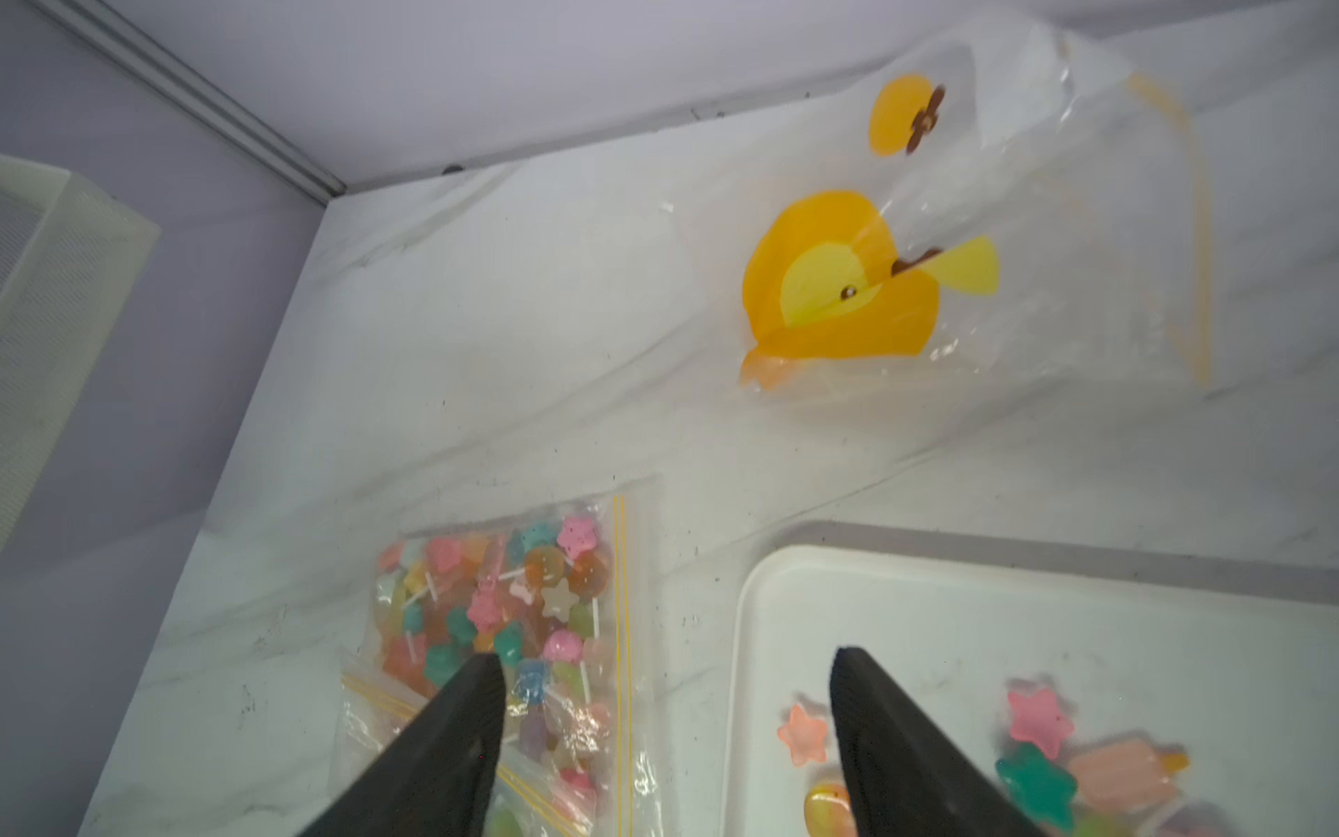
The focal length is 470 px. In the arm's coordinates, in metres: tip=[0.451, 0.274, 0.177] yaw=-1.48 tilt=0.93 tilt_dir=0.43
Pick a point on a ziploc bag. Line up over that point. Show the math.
Ziploc bag: pixel (1011, 190)
Spot straight below the gripper: (792, 643)
Offset right in the image ~ 0.136 m
Offset up in the image ~ 0.205 m
Image right, in the arm's axes = (cos(yaw), sin(yaw)) = (cos(-1.48), sin(-1.48)) = (0.091, -0.996)
Image up, in the arm's axes = (-sin(yaw), cos(yaw)) = (0.996, 0.091)
Move = offset right * image right + offset up * image up = 0.136 * (0.091, -0.996) + 0.205 * (0.996, 0.091) = (0.217, -0.117) m
Target = tip + move = (0.451, 0.274) + (0.217, -0.117) = (0.668, 0.157) m
Distance to move = sqrt(0.217**2 + (-0.117)**2) = 0.247 m
Already lined up (within 0.02 m)? 0.247 >= 0.02, so no
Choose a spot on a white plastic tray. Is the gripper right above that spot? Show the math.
White plastic tray: pixel (1206, 669)
Spot straight below the gripper: (792, 643)
Offset right in the image ~ 0.146 m
Offset up in the image ~ -0.005 m
Image right, in the arm's axes = (cos(yaw), sin(yaw)) = (cos(-1.48), sin(-1.48)) = (0.091, -0.996)
Image up, in the arm's axes = (-sin(yaw), cos(yaw)) = (0.996, 0.091)
Move = offset right * image right + offset up * image up = 0.146 * (0.091, -0.996) + (-0.005) * (0.996, 0.091) = (0.008, -0.146) m
Target = tip + move = (0.451, 0.274) + (0.008, -0.146) = (0.459, 0.128) m
Distance to move = sqrt(0.008**2 + (-0.146)**2) = 0.146 m
Lined up (within 0.02 m)? 0.146 >= 0.02, so no
